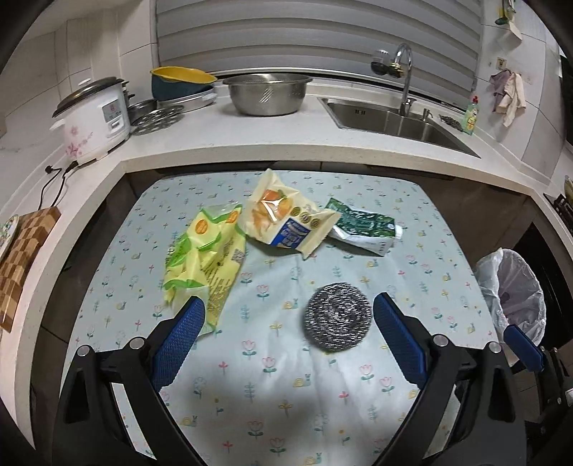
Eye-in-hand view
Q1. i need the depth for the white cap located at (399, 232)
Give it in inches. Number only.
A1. 12.2

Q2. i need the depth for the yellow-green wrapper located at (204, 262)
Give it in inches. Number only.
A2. 8.8

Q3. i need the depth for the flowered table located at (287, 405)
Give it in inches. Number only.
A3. 7.0

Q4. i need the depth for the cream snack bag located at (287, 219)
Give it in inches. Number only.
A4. 11.7

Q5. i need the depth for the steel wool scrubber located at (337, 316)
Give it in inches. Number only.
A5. 8.6

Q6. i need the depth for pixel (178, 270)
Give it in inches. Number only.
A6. 8.5

